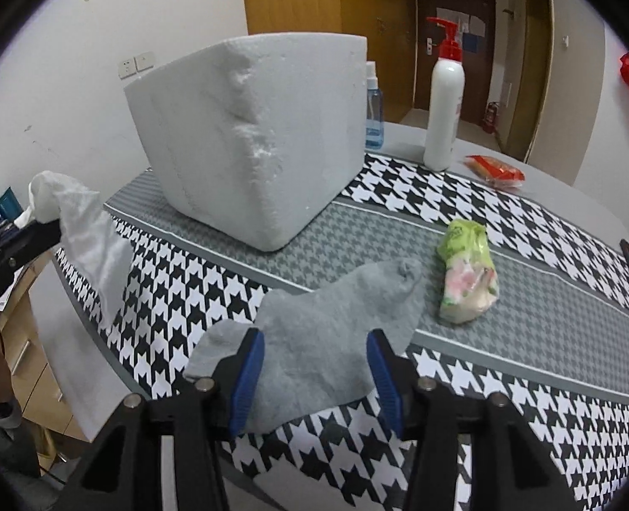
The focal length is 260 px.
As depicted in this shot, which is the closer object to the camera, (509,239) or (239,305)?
(239,305)

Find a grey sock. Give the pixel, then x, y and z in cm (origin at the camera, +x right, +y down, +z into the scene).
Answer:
(327, 331), at (0.8, 4.5, 14.9)

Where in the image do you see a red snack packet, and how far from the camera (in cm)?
[497,171], 25.7 cm

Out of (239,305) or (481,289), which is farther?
(239,305)

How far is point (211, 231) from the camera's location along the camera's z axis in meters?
0.24

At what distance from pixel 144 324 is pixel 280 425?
13.3 centimetres

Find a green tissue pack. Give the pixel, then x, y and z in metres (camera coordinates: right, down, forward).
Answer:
[468, 281], at (0.097, 0.015, 0.141)

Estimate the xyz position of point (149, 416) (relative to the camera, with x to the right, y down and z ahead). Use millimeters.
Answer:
(-55, 52, 59)

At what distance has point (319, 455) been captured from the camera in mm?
106

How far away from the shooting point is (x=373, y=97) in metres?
0.29

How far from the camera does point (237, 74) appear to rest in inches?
4.18

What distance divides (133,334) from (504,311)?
0.29 m

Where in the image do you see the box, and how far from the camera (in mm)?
(251, 150), 140 mm

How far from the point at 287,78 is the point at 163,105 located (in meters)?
0.10

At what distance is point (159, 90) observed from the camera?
136 mm

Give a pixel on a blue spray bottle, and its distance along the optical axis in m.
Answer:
[373,108], 0.307 m

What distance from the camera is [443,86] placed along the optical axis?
212 millimetres

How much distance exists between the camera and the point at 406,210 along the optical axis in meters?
0.24

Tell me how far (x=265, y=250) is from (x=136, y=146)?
1.11 m

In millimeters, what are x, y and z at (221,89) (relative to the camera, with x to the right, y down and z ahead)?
(-51, -92, 114)

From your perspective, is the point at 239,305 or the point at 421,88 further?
the point at 421,88

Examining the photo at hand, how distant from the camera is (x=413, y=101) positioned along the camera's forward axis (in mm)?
3008
